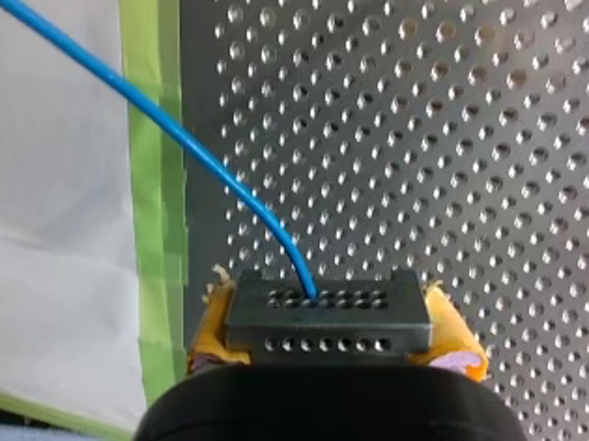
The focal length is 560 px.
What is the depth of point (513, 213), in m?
0.335
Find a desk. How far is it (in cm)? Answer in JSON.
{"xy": [500, 161], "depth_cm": 32.3}
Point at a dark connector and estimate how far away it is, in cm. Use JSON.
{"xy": [328, 309], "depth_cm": 11.6}
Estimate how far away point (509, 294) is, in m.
0.361
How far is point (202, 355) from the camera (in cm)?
11.4
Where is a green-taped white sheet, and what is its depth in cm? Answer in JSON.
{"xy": [23, 225], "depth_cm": 46.7}
